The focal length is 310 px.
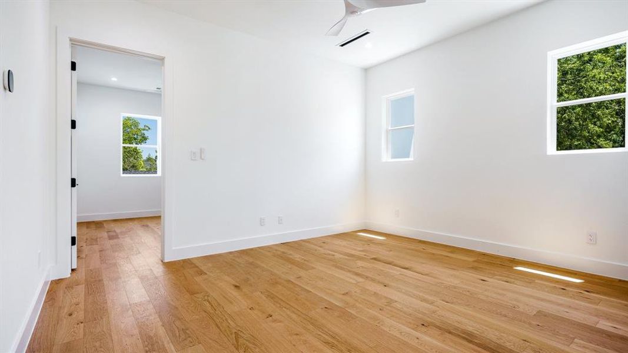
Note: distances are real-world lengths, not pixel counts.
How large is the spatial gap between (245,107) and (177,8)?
4.26 ft

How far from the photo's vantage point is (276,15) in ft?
11.7

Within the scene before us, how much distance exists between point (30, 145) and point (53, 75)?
125 centimetres

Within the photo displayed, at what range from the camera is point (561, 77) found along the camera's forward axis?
3309mm

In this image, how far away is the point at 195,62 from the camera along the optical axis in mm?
3654

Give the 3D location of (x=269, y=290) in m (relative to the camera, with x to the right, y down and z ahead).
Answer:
(-0.37, 0.97, 2.62)

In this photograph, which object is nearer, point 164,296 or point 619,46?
point 164,296

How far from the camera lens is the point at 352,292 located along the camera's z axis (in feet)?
8.44

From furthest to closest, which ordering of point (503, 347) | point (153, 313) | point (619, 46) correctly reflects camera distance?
point (619, 46) > point (153, 313) > point (503, 347)

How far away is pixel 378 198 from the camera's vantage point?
529cm

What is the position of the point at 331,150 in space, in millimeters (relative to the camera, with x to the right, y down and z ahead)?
(279, -429, 5055)

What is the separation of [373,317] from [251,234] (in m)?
2.38

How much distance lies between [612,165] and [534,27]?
166 cm

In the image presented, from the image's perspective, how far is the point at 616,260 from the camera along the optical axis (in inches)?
114

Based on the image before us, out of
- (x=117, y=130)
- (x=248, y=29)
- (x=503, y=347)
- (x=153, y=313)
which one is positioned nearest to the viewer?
(x=503, y=347)

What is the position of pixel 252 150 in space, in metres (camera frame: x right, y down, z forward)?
(-0.82, -0.35, 4.14)

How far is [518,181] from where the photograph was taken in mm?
3553

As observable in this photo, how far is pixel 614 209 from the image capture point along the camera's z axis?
290cm

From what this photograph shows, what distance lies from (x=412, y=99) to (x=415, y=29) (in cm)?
120

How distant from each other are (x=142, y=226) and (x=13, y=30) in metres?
4.79

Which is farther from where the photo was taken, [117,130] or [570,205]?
[117,130]

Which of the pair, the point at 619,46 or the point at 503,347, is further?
the point at 619,46

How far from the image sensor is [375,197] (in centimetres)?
535
